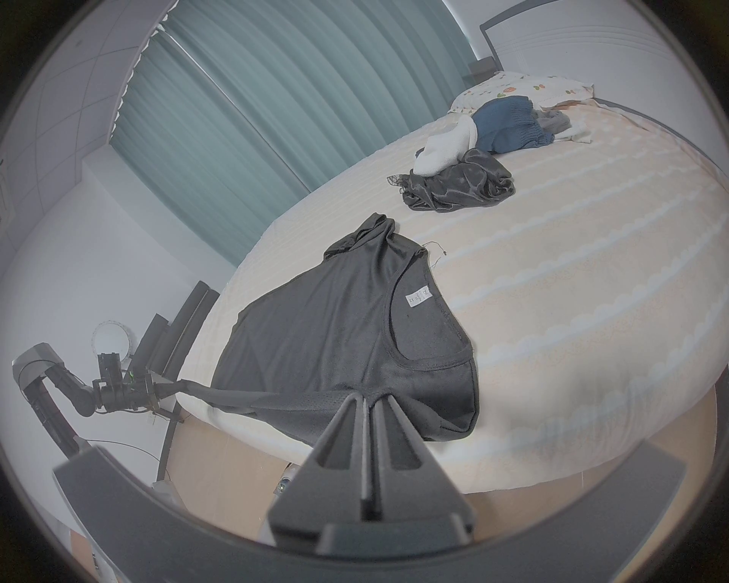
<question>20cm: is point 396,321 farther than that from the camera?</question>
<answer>yes</answer>
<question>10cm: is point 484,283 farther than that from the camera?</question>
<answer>yes</answer>
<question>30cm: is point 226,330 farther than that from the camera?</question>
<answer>yes</answer>
